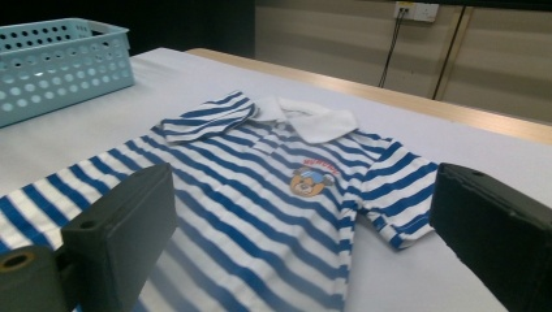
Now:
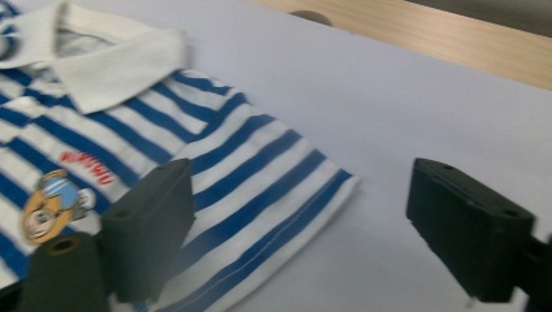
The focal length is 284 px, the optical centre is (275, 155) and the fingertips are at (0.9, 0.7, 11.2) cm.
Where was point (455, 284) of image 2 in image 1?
out of view
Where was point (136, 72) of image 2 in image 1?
[334, 127]
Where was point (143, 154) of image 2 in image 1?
[347, 166]
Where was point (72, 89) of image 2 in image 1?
[300, 132]
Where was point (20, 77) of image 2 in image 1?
[265, 127]
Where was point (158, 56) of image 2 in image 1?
[345, 121]
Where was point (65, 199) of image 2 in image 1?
[315, 179]
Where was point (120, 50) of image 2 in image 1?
[324, 116]
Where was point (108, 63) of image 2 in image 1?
[319, 121]
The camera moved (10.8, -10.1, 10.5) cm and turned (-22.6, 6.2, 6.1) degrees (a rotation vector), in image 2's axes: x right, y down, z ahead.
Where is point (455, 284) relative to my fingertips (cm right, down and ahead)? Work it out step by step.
In image 1: out of view, so can't triangulate
Depth by eye ≈ 12.1 cm
Right of the camera = (x - centre x) × depth / focal length = (455 - 275) × 12.1 / 284 = 7.7 cm
Down from the camera = (y - centre y) × depth / focal length = (284 - 155) × 12.1 / 284 = 5.5 cm
Offset = (right, down, depth) - fingertips = (7.7, 5.5, 12.1) - (0.9, 0.7, 11.2) = (6.8, 4.8, 0.9) cm
Would closing now pinch that exact spot? no
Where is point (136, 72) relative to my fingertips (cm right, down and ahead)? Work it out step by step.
In image 1: (334, 127)
Lens distortion: small
Corrected for the turn = (334, 127) rotated by (22.6, -6.2, -6.1) degrees = (298, -1)
Shift in x = 298 - 136 = 162 px
Pixels from centre = 298 - 275 = 23 px
Depth = (focal length × move right - pixels from centre × move ahead) / shift = (284 × 10.8 - 23 × 10.5) / 162 = (3067.2 - 241.5) / 162 = 2825.7 / 162 = 17.4 cm
Right of the camera ≈ -8.7 cm
Down from the camera ≈ -5.2 cm
Offset = (right, down, depth) - fingertips = (-8.7, -5.2, 17.4) - (0.9, 0.7, 11.2) = (-9.6, -5.9, 6.2) cm
Would closing now pinch that exact spot? no
